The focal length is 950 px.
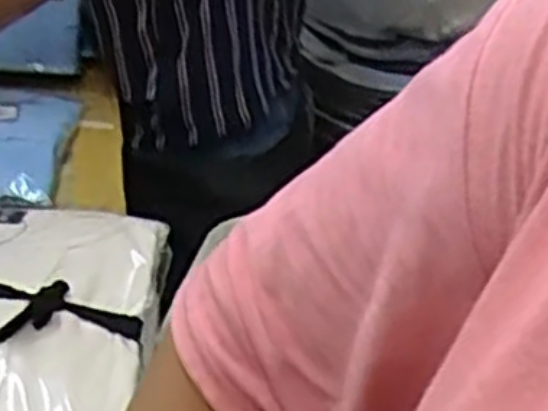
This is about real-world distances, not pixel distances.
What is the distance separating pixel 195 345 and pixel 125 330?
214mm

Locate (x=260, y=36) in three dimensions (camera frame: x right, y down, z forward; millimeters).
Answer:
(-15, -190, 1072)

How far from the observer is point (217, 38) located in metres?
1.009

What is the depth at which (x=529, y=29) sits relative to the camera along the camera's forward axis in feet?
0.857

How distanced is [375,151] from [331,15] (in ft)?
4.261

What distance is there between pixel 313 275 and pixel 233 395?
7.4 centimetres

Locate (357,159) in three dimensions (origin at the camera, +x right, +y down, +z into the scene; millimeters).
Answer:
(30, -16, 343)

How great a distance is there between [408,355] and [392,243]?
42 millimetres

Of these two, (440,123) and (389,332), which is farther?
(389,332)

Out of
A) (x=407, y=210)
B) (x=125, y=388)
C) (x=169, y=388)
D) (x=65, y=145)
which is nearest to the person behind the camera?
(x=407, y=210)

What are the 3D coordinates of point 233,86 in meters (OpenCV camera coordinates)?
(-0.046, -0.134, 1.065)

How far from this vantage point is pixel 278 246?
1.240ft

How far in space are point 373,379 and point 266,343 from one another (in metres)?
0.058

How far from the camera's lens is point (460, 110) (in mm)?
286

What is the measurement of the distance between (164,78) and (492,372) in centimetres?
82.5

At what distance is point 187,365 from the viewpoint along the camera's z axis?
0.410 metres

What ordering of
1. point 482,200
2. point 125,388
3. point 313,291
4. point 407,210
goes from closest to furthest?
point 482,200, point 407,210, point 313,291, point 125,388

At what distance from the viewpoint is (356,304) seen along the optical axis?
1.135 ft

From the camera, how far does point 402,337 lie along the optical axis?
0.326 metres

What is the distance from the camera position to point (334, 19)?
160.8 cm

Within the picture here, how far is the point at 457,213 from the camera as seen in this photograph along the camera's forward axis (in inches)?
11.36

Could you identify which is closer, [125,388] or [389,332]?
[389,332]
